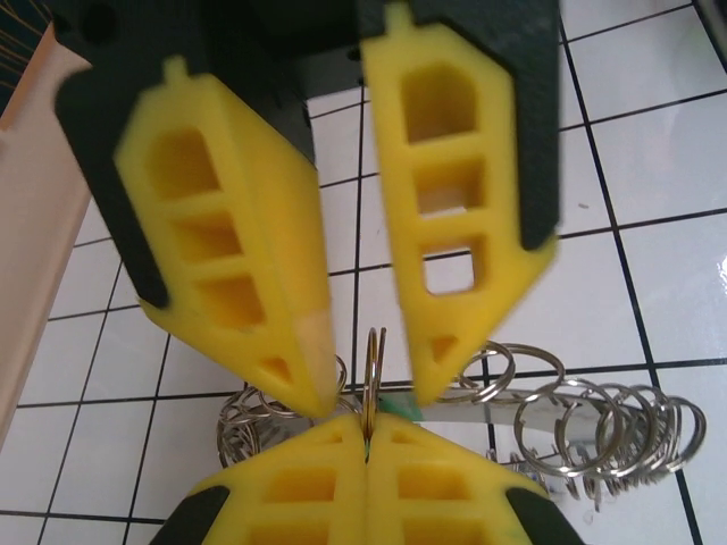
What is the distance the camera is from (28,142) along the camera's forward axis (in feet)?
1.91

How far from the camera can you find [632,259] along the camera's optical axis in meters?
0.30

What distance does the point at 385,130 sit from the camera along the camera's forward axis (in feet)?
0.21

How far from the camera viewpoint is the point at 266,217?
2.93 inches

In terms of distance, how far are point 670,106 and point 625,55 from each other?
68 mm

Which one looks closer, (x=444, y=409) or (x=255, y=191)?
(x=255, y=191)

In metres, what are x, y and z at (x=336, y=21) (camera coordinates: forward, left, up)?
(0.094, 0.005, 0.053)

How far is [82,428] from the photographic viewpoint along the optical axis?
1.423 ft

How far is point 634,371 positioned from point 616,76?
0.25 meters

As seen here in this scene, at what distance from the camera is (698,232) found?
11.66 inches

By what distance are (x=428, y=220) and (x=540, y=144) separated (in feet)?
0.06

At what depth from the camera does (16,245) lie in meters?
0.55

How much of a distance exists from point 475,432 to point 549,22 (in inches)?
11.05

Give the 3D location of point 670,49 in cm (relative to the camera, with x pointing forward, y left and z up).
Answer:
(36.2, -25.2, 18.3)

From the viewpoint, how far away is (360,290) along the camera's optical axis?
1.243 feet

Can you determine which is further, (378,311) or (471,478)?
(378,311)

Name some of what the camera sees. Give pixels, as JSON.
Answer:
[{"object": "keyring", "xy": [568, 421]}]
